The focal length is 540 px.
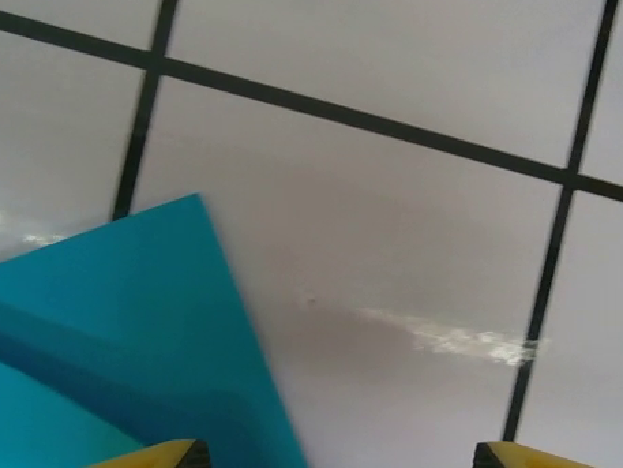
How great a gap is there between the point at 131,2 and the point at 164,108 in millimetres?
23

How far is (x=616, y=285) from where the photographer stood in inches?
5.14

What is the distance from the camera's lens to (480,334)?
127mm

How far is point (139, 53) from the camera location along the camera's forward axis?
0.390ft

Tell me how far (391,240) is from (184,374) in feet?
0.182

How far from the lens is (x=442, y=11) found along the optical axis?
0.126 m

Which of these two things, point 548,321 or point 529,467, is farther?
point 548,321

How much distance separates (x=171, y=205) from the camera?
0.119 metres

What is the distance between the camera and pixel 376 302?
124mm

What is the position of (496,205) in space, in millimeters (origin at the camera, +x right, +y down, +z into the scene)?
(44, -7, 127)

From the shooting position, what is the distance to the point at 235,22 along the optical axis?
0.121 meters

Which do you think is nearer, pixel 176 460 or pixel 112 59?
pixel 176 460

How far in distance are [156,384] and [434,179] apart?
0.256 feet

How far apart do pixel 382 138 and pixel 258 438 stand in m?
0.074

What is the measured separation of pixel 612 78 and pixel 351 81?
0.065 metres

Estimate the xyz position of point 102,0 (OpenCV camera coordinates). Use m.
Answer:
(-0.044, -0.049, 0.118)

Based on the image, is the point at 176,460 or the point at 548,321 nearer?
the point at 176,460

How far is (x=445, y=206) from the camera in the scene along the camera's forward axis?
12.6 cm

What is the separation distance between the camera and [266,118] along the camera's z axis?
0.122m

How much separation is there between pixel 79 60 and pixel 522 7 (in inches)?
3.97

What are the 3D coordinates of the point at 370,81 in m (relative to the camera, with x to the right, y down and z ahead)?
(0.013, -0.034, 0.124)
